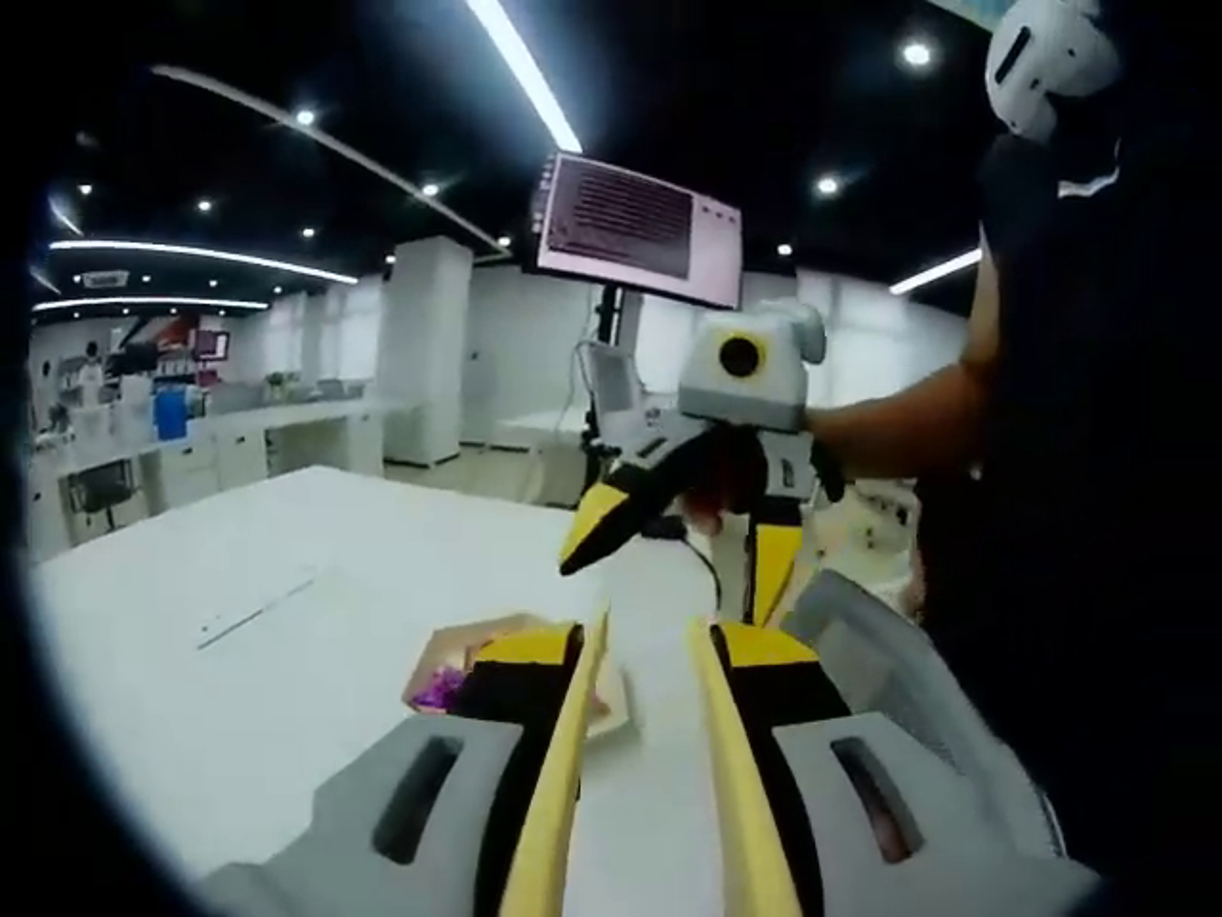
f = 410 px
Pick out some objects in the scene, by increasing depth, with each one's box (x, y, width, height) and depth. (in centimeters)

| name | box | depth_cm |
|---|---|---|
| purple object | [412, 665, 54, 46] | 30.1 |
| cardboard tray | [401, 613, 229, 126] | 36.5 |
| monitor | [529, 153, 214, 156] | 85.3 |

